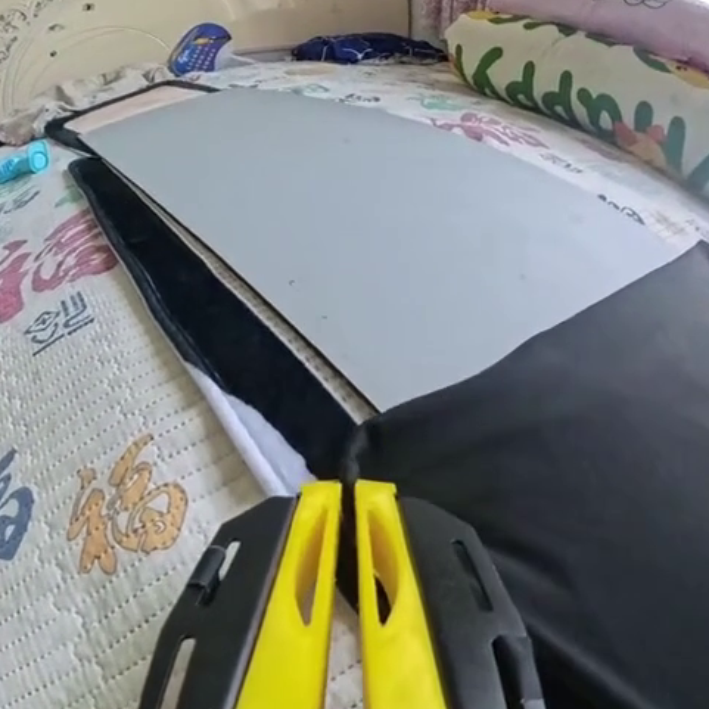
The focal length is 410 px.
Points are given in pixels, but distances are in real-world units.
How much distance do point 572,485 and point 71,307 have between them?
471mm

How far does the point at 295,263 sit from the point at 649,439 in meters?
0.332

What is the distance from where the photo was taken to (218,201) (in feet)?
1.660

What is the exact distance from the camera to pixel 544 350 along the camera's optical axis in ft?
1.057

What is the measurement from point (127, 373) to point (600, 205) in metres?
0.687

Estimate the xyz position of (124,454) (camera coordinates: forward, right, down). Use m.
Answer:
(0.244, -0.153, 0.059)

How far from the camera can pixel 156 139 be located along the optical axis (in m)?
0.805

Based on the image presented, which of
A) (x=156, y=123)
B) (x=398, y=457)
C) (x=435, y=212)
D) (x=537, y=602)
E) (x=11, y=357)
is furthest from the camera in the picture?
(x=156, y=123)

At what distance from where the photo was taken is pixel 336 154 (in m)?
0.639

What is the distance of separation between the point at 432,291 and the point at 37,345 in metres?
0.372

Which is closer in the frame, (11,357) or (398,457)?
(398,457)

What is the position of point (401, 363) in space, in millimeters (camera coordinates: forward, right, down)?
(298, 34, 6)

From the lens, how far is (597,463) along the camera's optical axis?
0.809ft

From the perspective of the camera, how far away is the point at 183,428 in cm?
26.0

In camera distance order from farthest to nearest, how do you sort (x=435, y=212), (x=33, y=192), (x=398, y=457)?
(x=33, y=192), (x=435, y=212), (x=398, y=457)

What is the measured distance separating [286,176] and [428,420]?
0.440 meters

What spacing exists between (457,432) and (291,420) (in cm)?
10.8

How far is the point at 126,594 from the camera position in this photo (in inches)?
7.13

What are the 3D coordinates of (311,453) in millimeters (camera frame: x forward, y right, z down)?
(243, -26, 58)

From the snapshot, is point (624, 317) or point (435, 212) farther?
point (435, 212)

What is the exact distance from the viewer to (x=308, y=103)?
3.175 feet

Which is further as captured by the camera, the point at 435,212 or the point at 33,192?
the point at 33,192

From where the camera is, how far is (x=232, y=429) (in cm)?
25.2
